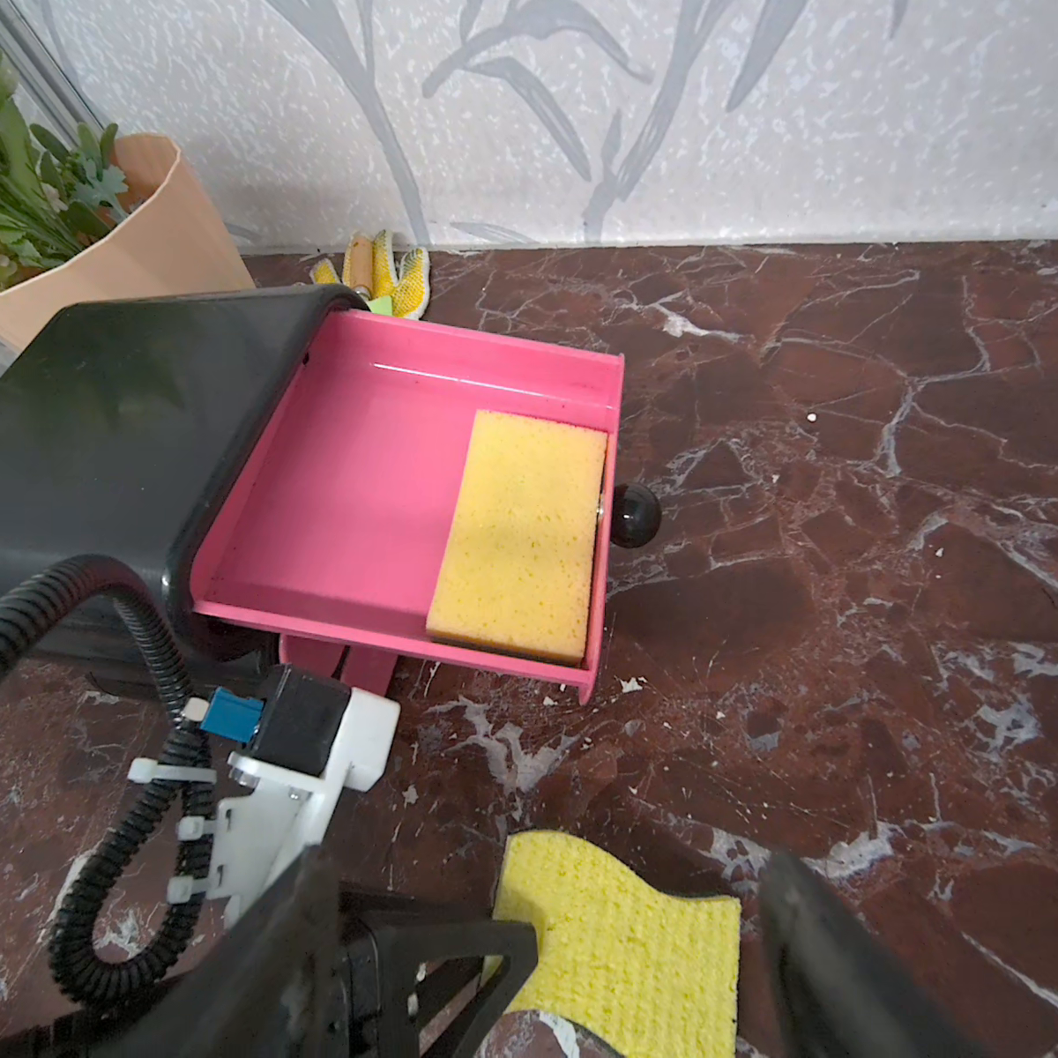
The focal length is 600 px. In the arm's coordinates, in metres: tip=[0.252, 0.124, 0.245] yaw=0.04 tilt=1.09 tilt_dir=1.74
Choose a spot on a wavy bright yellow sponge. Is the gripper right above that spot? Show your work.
Wavy bright yellow sponge: at (634, 975)
Where the gripper would land: (662, 943)
Offset right in the image ~ -0.013 m
Offset up in the image ~ -0.011 m
Image right, in the arm's axes = (cos(yaw), sin(yaw)) = (cos(0.04), sin(0.04)) = (0.999, 0.040)
Image up, in the arm's axes = (-sin(yaw), cos(yaw)) = (-0.040, 0.999)
Move = offset right * image right + offset up * image up = -0.013 * (0.999, 0.040) + (-0.011) * (-0.040, 0.999) = (-0.013, -0.012) m
Goal = tip + move = (0.252, 0.124) + (-0.013, -0.012) = (0.239, 0.112) m
Distance to move = sqrt((-0.013)**2 + (-0.012)**2) = 0.018 m
Lined up (within 0.02 m)? 0.018 < 0.02, so yes
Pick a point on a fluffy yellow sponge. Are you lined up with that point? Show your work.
Fluffy yellow sponge: at (510, 600)
Where the gripper would land: (662, 943)
Offset right in the image ~ -0.046 m
Offset up in the image ~ 0.117 m
Image right, in the arm's axes = (cos(yaw), sin(yaw)) = (cos(0.04), sin(0.04)) = (0.999, 0.040)
Image up, in the arm's axes = (-sin(yaw), cos(yaw)) = (-0.040, 0.999)
Move = offset right * image right + offset up * image up = -0.046 * (0.999, 0.040) + 0.117 * (-0.040, 0.999) = (-0.051, 0.115) m
Goal = tip + move = (0.252, 0.124) + (-0.051, 0.115) = (0.201, 0.239) m
Distance to move = sqrt((-0.051)**2 + 0.115**2) = 0.126 m
Lined up (within 0.02 m)? 0.126 >= 0.02, so no
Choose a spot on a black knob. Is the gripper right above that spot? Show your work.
Black knob: at (634, 526)
Where the gripper would land: (662, 943)
Offset right in the image ~ 0.010 m, ignoring height (the point only appears left of the landing spot because of the viewpoint)
Offset up in the image ~ 0.155 m
Image right, in the arm's axes = (cos(yaw), sin(yaw)) = (cos(0.04), sin(0.04)) = (0.999, 0.040)
Image up, in the arm's axes = (-sin(yaw), cos(yaw)) = (-0.040, 0.999)
Move = offset right * image right + offset up * image up = 0.010 * (0.999, 0.040) + 0.155 * (-0.040, 0.999) = (0.004, 0.155) m
Goal = tip + move = (0.252, 0.124) + (0.004, 0.155) = (0.256, 0.279) m
Distance to move = sqrt(0.004**2 + 0.155**2) = 0.155 m
Lined up (within 0.02 m)? 0.155 >= 0.02, so no
